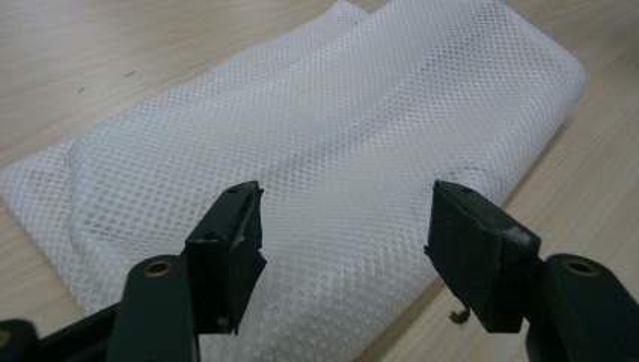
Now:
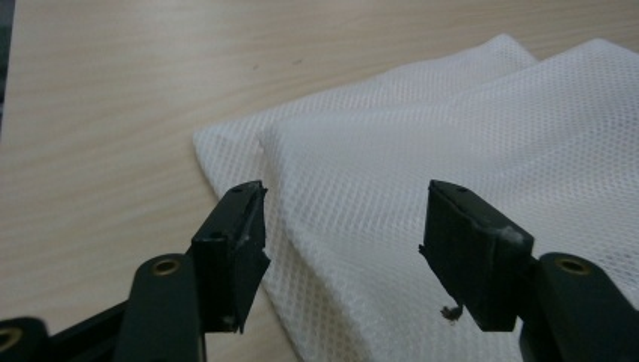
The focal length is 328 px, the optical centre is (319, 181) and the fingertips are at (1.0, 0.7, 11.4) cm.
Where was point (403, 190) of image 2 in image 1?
[232, 173]
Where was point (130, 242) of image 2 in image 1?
out of view
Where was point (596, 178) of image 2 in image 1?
[429, 110]
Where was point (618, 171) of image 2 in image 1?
[447, 98]
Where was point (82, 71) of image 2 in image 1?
out of view
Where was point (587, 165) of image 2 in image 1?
[419, 100]
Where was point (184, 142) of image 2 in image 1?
out of view
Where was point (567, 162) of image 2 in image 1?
[401, 102]
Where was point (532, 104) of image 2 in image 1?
[366, 57]
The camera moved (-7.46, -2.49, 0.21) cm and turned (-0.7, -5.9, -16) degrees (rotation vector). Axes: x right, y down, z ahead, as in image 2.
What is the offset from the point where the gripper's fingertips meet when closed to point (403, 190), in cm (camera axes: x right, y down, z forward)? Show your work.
Match in image 1: (232, 173)
Lens distortion: small
Corrected for the turn = (232, 173) rotated by (0.7, 5.9, 16) degrees = (273, 151)
Disparity in x = 273 - 403 = -130 px
Pixels from centre = 273 - 319 = -46 px
Depth = (focal length * move right - pixels from centre * move ahead) / disparity = (328 * (-7.46) - (-46) * 0.21) / (-130) = (-2446.88 - (-9.66)) / (-130) = -2437.22 / (-130) = 18.7 cm
Right of the camera = (x - centre x) * depth / focal length = (403 - 319) * 18.7 / 328 = 4.8 cm
Down from the camera = (y - centre y) * depth / focal length = (190 - 181) * 18.7 / 328 = 0.5 cm
Offset = (right, down, depth) - fingertips = (4.8, 0.5, 18.7) - (1.0, 0.7, 11.4) = (3.8, -0.2, 7.3) cm
Between the fingers? no
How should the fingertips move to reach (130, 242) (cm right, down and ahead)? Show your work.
Match in image 1: out of view, so can't triangulate
Depth by eye: about 16.2 cm
Right of the camera = (x - centre x) * depth / focal length = (130 - 319) * 16.2 / 328 = -9.3 cm
Down from the camera = (y - centre y) * depth / focal length = (242 - 181) * 16.2 / 328 = 3.0 cm
Offset = (right, down, depth) - fingertips = (-9.3, 3.0, 16.2) - (1.0, 0.7, 11.4) = (-10.3, 2.3, 4.8) cm
Between the fingers? no
